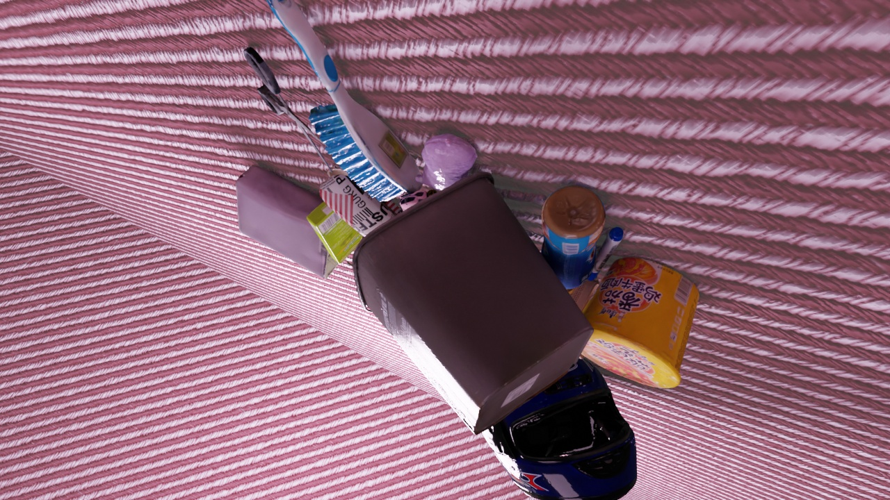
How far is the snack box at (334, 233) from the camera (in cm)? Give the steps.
Edge pixels: (310, 212), (352, 251)
Physical size ~ 9.6 cm
Apparent size = sqrt((352 - 310)**2 + (251 - 212)**2) = 57 px
Focal length ~ 640 px
Distance = focal length * physical size / apparent size = 640 * 9.6 / 57 = 107.8 cm
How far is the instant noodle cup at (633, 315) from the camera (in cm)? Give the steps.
Edge pixels: (651, 260), (625, 378)
Physical size ~ 14.2 cm
Apparent size = sqrt((651 - 625)**2 + (378 - 260)**2) = 121 px
Distance = focal length * physical size / apparent size = 640 * 14.2 / 121 = 75.1 cm
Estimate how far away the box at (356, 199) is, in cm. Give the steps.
Edge pixels: (325, 180), (379, 226)
Physical size ~ 10.7 cm
Apparent size = sqrt((379 - 325)**2 + (226 - 180)**2) = 71 px
Distance = focal length * physical size / apparent size = 640 * 10.7 / 71 = 96.5 cm
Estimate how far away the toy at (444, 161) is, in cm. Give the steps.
Edge pixels: (421, 157), (477, 157)
Physical size ~ 6.3 cm
Apparent size = 477 - 421 = 56 px
Distance = focal length * physical size / apparent size = 640 * 6.3 / 56 = 72.0 cm
